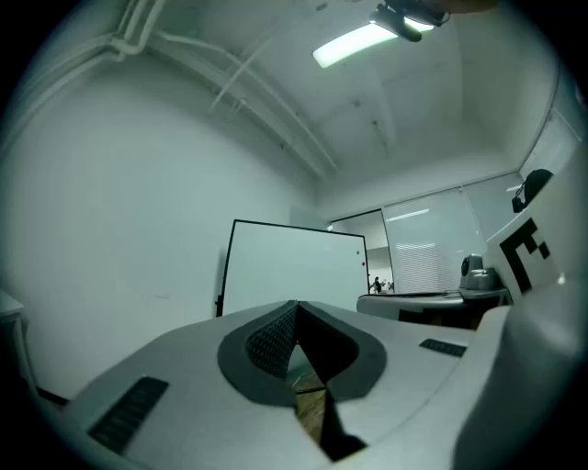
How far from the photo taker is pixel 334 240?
120.9 centimetres

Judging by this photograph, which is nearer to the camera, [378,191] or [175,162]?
[175,162]

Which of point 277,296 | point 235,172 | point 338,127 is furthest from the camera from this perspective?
point 338,127

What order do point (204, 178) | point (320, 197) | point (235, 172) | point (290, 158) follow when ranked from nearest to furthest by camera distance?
1. point (204, 178)
2. point (235, 172)
3. point (290, 158)
4. point (320, 197)

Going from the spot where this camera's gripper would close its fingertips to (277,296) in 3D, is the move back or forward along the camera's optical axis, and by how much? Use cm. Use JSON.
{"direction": "forward", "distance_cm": 83.1}

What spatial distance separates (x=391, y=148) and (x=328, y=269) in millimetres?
2586

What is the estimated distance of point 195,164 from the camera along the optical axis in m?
1.09

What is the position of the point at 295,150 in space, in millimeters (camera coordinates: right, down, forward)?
(-5, -1432, 2157)

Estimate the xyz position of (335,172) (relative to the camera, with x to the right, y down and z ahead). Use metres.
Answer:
(0.851, -1.313, 2.743)

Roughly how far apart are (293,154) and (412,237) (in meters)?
2.46

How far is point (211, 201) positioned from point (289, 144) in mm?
1608

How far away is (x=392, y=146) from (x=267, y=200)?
249.5 centimetres

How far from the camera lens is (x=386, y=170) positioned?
81.14 inches

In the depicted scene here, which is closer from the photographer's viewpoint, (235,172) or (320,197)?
(235,172)

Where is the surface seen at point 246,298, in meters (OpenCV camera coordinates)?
(-0.339, 0.451, 0.879)

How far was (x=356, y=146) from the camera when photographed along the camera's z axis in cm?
229.0

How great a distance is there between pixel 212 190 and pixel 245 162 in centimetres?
63.6

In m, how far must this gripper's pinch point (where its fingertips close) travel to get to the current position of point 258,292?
0.92

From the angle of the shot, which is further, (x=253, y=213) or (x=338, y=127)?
(x=338, y=127)

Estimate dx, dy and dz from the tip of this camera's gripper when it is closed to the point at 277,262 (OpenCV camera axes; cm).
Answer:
(-14.1, 16.0, 91.3)

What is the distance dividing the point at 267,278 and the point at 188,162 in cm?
130.3

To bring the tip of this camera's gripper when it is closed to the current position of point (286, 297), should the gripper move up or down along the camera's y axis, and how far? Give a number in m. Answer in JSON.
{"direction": "down", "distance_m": 0.413}

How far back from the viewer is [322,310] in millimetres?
89

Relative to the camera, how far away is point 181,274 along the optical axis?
88.7 cm

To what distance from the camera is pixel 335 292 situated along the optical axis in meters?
1.05

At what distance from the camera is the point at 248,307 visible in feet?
2.82

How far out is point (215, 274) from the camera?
1095 millimetres
